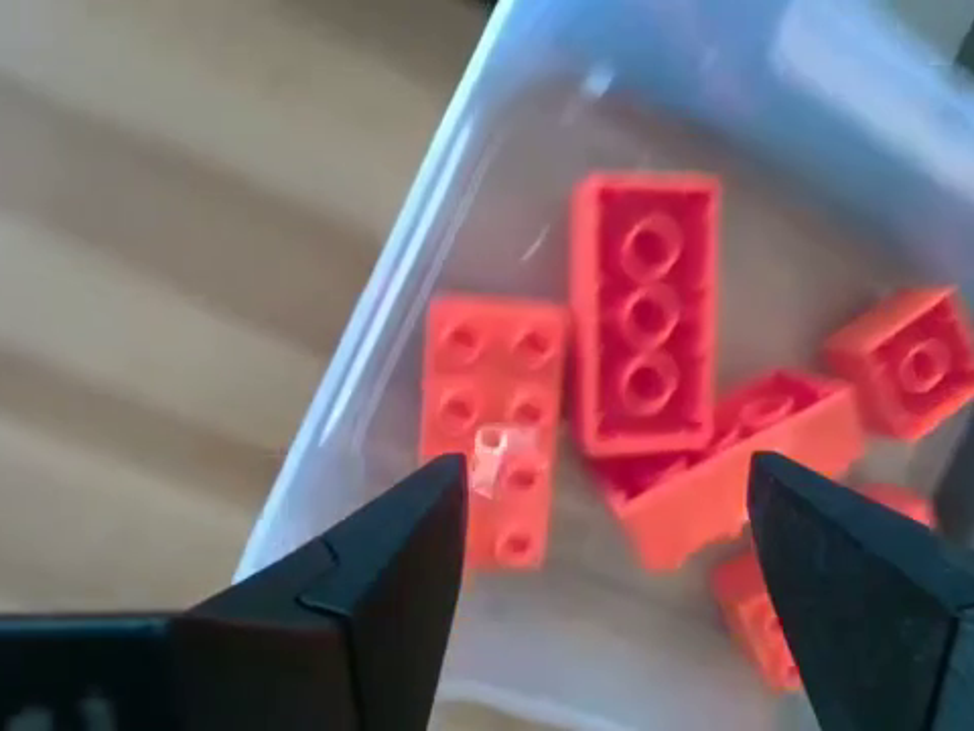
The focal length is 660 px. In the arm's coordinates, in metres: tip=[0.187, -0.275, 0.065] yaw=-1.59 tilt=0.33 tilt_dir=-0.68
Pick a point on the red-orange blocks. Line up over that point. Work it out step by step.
Red-orange blocks: at (646, 334)
Where the gripper would land: (564, 433)
Gap right in the picture ≈ 0.019 m
Gap up in the picture ≈ 0.021 m
Picture right, in the arm's axes = (cos(yaw), sin(yaw)) = (cos(-1.59), sin(-1.59)) = (-0.019, -1.000)
Picture up, in the arm's axes = (-sin(yaw), cos(yaw)) = (1.000, -0.019)
Move = gap right × picture right + gap up × picture up = 0.019 × (-0.019, -1.000) + 0.021 × (1.000, -0.019) = (0.021, -0.019) m
Goal = tip + move = (0.187, -0.275) + (0.021, -0.019) = (0.208, -0.294) m
Distance to move = √(0.021² + (-0.019)²) = 0.028 m
Lined up already (within 0.02 m)? 0.028 ≥ 0.02, so no
